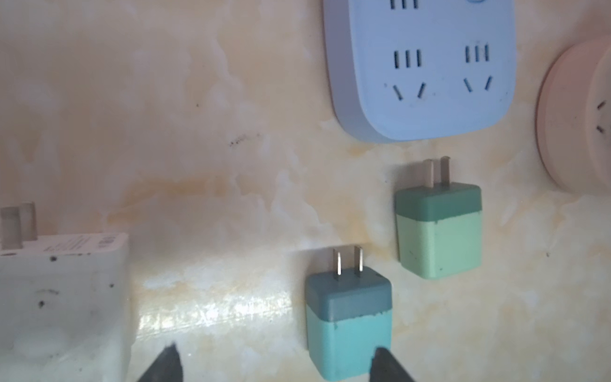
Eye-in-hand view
Query: Between the white plug at x=44, y=320 and the blue socket block at x=420, y=26, how far is it? Answer in a sentence.
Result: The distance separating the blue socket block at x=420, y=26 and the white plug at x=44, y=320 is roughly 19.8 centimeters.
Query: Can you tell how far the surface at x=559, y=308 is from the camera? Answer in a sentence.
Result: The scene depth at the surface at x=559, y=308 is 26.1 centimeters.
Query: Find out if the blue socket block at x=420, y=26 is farther than 20 centimeters from the camera
Reply YES or NO.
Result: NO
